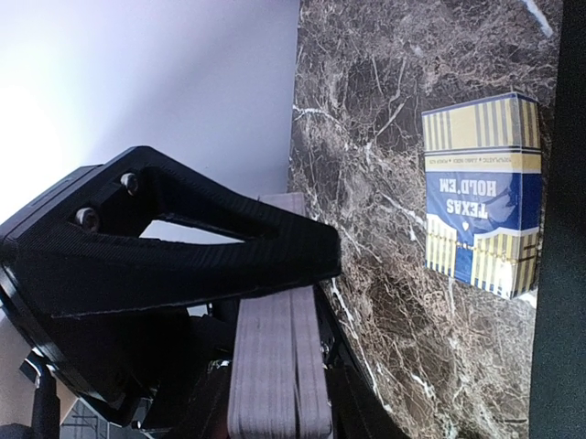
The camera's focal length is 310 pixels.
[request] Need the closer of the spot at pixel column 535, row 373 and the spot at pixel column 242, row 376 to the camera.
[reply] The spot at pixel column 242, row 376
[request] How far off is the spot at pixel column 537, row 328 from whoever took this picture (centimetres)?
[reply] 10.9 centimetres
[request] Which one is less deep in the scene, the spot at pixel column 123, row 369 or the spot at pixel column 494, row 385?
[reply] The spot at pixel column 123, row 369
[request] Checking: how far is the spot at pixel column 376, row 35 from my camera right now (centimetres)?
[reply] 21.6 centimetres
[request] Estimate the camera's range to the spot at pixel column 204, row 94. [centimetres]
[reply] 43.9 centimetres
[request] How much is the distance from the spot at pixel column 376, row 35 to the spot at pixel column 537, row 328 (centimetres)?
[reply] 23.2 centimetres
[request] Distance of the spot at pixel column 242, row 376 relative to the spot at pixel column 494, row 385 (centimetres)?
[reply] 15.7 centimetres
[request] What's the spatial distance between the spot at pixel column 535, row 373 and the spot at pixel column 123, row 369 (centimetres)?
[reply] 18.3 centimetres
